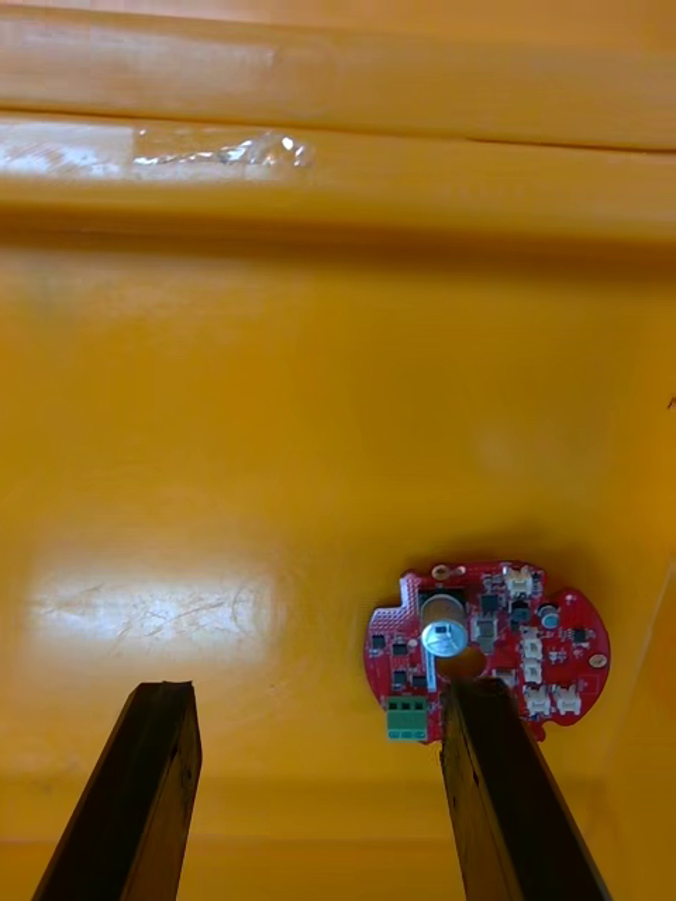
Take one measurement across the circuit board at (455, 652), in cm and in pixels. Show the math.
True span ≈ 9.0 cm
Edge pixels: (363, 655), (608, 648)
Span in the image = √((608 - 363)² + (655 - 648)²) = 245 px
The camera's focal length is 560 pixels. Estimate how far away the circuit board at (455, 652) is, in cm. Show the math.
Distance from the camera = focal length · true span / span in the image = 560 · 9.0 / 245 = 20.6 cm
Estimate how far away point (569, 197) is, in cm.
10.3
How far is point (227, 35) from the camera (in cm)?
9.5
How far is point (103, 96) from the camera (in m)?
0.097
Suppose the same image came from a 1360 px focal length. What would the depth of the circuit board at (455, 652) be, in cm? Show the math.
Distance from the camera = focal length · true span / span in the image = 1360 · 9.0 / 245 = 50.0 cm
